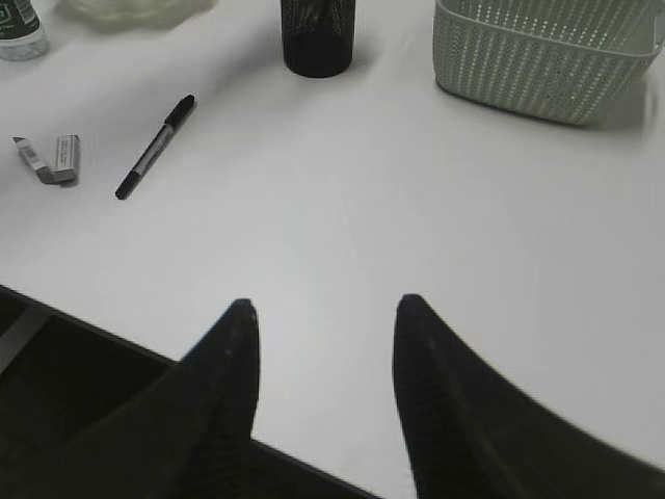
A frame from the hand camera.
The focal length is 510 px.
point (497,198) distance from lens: 43.1 centimetres
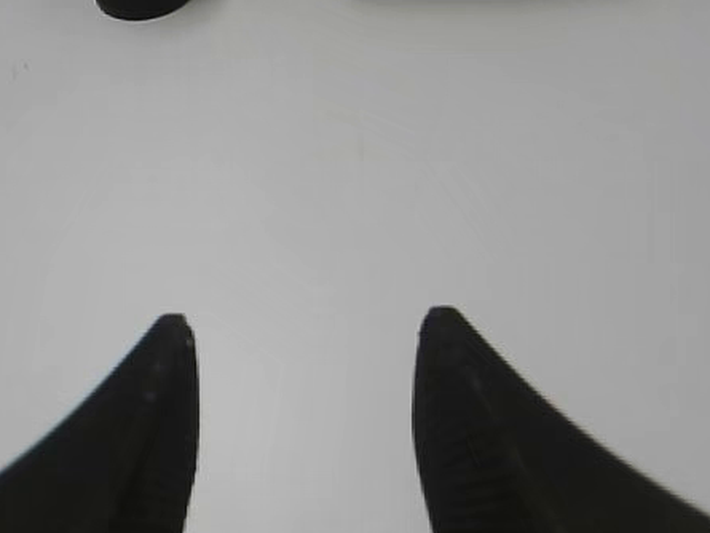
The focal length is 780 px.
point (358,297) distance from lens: 38.0 centimetres
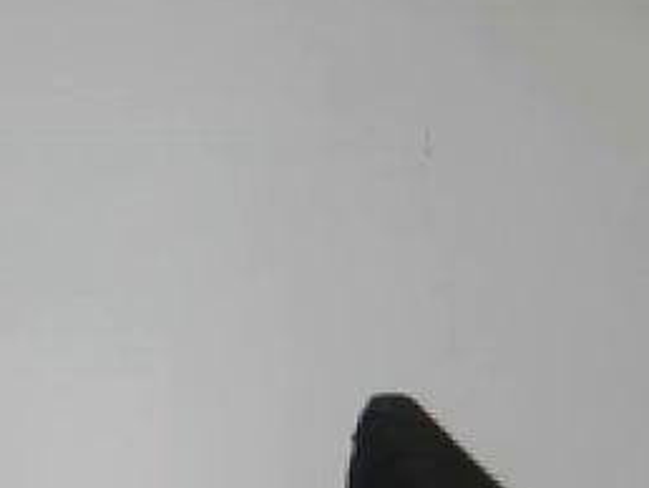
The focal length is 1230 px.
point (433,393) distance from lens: 37.5 centimetres
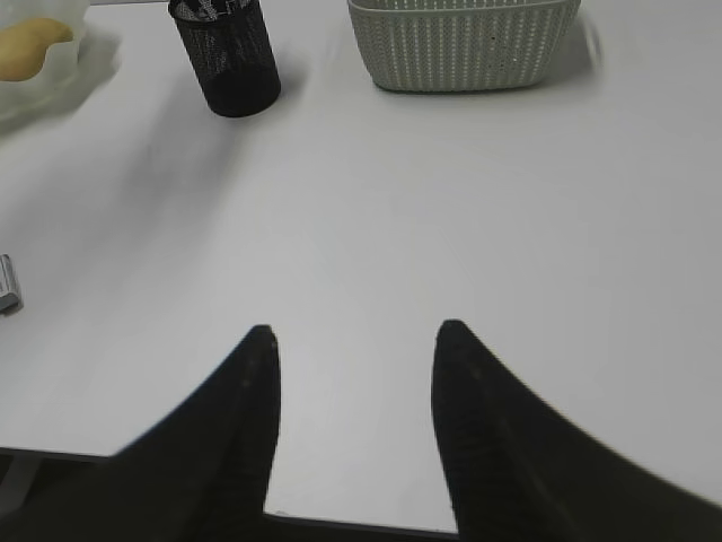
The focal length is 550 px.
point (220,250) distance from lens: 42.9 centimetres
